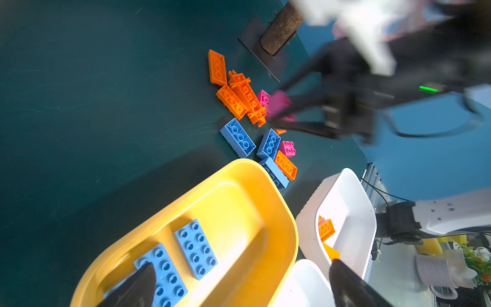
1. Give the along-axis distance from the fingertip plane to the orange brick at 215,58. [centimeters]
33.2 centimeters forward.
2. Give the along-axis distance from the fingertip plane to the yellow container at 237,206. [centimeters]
17.2 centimeters forward.
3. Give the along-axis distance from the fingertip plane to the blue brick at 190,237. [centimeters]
9.9 centimeters forward.
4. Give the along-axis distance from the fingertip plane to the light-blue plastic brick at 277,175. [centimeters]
22.4 centimeters forward.
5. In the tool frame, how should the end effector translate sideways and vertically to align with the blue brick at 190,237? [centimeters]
The sideways and vertical offset from the gripper's axis to the blue brick at 190,237 is 6.3 centimeters left and 8.2 centimeters down.
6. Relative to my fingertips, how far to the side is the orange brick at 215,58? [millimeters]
Roughly 46 millimeters left for the orange brick at 215,58.
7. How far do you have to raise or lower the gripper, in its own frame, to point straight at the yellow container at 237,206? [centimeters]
The gripper's vertical error to the yellow container at 237,206, expressed in its own frame, is 9.5 centimeters down.
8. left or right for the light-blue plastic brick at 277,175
Right!
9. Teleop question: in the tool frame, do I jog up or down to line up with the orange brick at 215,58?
To aim directly at the orange brick at 215,58, the end effector must shift, in its own frame, up.
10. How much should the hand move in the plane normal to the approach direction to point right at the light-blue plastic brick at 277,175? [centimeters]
Aligning the claw with the light-blue plastic brick at 277,175 in the gripper's own frame takes 7.0 centimeters right and 6.9 centimeters down.
